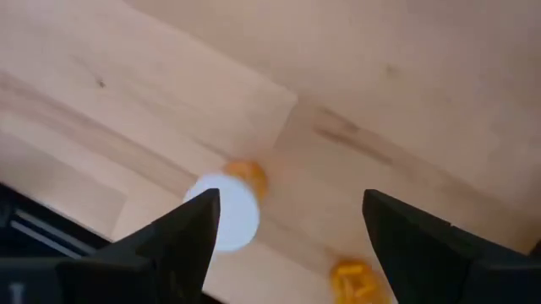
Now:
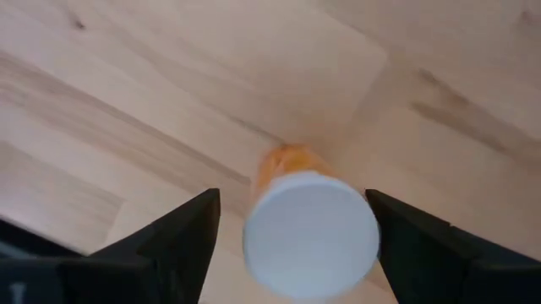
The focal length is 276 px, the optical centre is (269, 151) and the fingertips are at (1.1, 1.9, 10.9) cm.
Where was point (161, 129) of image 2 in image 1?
[152, 148]
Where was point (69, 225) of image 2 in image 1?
[91, 213]
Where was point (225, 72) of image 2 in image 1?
[192, 111]
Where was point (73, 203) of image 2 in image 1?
[95, 198]
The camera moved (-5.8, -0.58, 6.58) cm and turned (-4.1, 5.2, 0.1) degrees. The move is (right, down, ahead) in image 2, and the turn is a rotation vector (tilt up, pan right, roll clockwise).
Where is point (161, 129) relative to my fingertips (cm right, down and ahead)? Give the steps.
In image 1: (152, 148)
Lens distortion: small
Corrected for the turn = (152, 148) rotated by (4.1, -5.2, -0.1) degrees = (121, 128)
Shift in x = 121 - 161 = -40 px
Pixels from centre = 121 - 269 = -148 px
Depth = (focal length * move right - pixels from centre * move ahead) / shift = (276 * (-5.8) - (-148) * 6.58) / (-40) = (-1600.8 - (-973.84)) / (-40) = -626.96 / (-40) = 15.7 cm
Right of the camera = (x - centre x) * depth / focal length = (161 - 269) * 15.7 / 276 = -6.1 cm
Down from the camera = (y - centre y) * depth / focal length = (129 - 151) * 15.7 / 276 = -1.3 cm
From the fingertips = (right, down, depth) - fingertips = (-6.1, -1.3, 15.7) - (1.1, 1.9, 10.9) = (-7.2, -3.2, 4.8) cm
Between the fingers? no
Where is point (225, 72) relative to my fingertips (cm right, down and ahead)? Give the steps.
In image 1: (192, 111)
Lens distortion: small
Corrected for the turn = (192, 111) rotated by (4.1, -5.2, -0.1) degrees = (163, 89)
Shift in x = 163 - 225 = -62 px
Pixels from centre = 163 - 269 = -106 px
Depth = (focal length * move right - pixels from centre * move ahead) / shift = (276 * (-5.8) - (-106) * 6.58) / (-62) = (-1600.8 - (-697.48)) / (-62) = -903.32 / (-62) = 14.6 cm
Right of the camera = (x - centre x) * depth / focal length = (225 - 269) * 14.6 / 276 = -2.3 cm
Down from the camera = (y - centre y) * depth / focal length = (72 - 151) * 14.6 / 276 = -4.2 cm
From the fingertips = (right, down, depth) - fingertips = (-2.3, -4.2, 14.6) - (1.1, 1.9, 10.9) = (-3.4, -6.1, 3.7) cm
Between the fingers? no
